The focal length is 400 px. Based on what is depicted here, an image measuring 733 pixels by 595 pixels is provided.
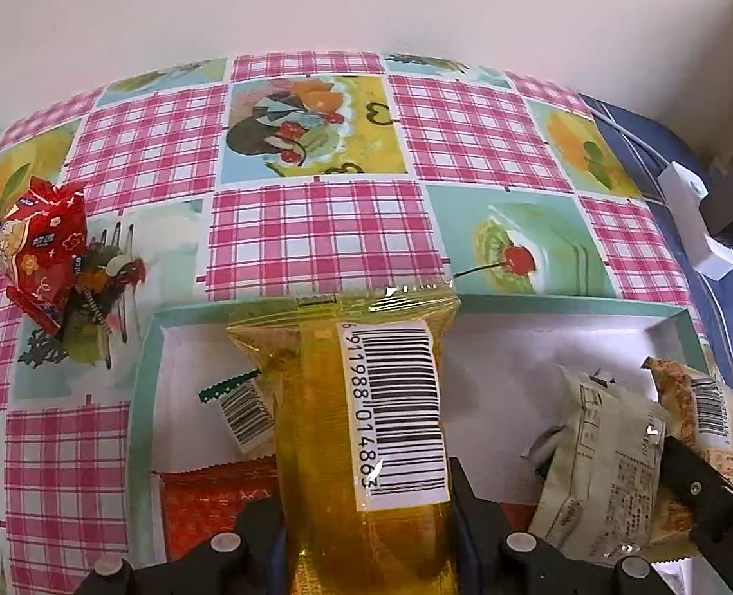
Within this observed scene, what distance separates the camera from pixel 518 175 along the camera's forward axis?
260mm

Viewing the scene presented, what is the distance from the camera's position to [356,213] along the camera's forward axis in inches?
8.75

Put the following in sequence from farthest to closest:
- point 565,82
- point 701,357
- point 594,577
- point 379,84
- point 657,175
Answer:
point 565,82, point 657,175, point 379,84, point 701,357, point 594,577

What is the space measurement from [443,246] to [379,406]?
0.482ft

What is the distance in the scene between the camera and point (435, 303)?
114 mm

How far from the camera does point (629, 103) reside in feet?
1.230

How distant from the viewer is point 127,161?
9.05 inches

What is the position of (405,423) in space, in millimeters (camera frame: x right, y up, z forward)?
(9, -28, 86)

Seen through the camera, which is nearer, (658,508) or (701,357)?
(658,508)

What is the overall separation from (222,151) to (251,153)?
20mm

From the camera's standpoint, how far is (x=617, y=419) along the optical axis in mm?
125

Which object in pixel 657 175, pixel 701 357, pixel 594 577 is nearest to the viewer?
pixel 594 577

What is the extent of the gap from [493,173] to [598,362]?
14.3 cm

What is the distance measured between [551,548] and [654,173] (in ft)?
1.326

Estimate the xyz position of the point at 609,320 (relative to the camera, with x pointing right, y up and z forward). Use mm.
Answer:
(137, -8, 194)

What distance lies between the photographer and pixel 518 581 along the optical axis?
0.059m

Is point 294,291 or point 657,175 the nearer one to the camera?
point 294,291

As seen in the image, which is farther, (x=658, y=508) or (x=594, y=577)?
(x=658, y=508)

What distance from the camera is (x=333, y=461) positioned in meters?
0.082

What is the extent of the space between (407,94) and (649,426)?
277 millimetres

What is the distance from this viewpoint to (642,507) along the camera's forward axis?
0.108m

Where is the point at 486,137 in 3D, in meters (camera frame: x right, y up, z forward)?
(0.090, 0.126, 0.278)
